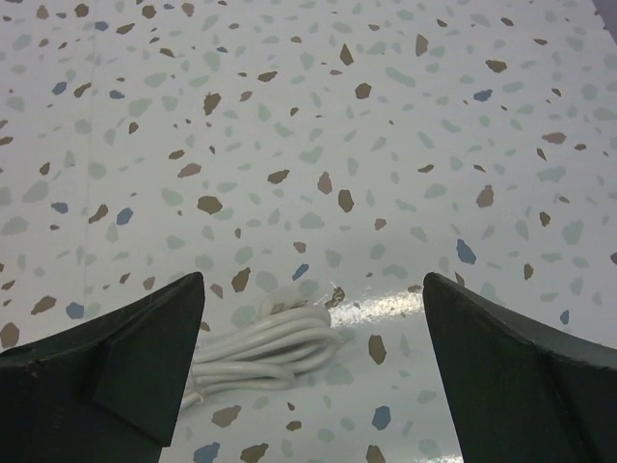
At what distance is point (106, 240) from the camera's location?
1.003 feet

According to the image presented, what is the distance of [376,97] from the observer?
1.142ft

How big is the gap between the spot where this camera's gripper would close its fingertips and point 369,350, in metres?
0.15

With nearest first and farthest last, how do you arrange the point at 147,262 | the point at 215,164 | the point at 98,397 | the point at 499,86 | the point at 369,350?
the point at 98,397, the point at 369,350, the point at 147,262, the point at 215,164, the point at 499,86

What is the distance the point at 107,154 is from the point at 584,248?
1.335 feet

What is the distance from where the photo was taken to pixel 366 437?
0.26 meters

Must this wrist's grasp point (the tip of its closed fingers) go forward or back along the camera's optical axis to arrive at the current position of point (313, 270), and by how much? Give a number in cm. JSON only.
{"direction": "forward", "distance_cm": 14.6}

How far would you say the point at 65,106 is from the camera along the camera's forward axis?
35.0 centimetres

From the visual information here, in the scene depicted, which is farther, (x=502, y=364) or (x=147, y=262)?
(x=147, y=262)

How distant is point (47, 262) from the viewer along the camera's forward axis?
0.30 metres

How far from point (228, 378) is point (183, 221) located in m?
0.13

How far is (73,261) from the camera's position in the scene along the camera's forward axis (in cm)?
30.0

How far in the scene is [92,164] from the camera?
1.081ft

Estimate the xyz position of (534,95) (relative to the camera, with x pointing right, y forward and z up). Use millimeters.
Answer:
(202, 346, 130)

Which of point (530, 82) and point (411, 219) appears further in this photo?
point (530, 82)

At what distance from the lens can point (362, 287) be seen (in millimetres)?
290

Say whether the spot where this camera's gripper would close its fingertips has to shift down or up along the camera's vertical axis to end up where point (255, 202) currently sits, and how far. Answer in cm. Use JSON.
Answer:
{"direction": "up", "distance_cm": 4.7}

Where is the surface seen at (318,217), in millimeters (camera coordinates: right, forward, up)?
(2, 310, 16)

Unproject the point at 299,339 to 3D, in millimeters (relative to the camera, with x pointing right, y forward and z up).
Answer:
(-12, 263, -70)

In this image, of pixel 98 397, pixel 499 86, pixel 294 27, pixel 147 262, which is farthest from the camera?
pixel 294 27

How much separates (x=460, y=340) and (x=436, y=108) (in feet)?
0.93

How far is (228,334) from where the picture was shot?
27.9 centimetres

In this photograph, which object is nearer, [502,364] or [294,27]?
[502,364]

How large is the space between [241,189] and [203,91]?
0.11m

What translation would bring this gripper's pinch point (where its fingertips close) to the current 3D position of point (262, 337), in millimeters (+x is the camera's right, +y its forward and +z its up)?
(-37, 122, -54)

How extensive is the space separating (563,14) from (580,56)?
0.175ft

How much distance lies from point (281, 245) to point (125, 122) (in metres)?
0.19
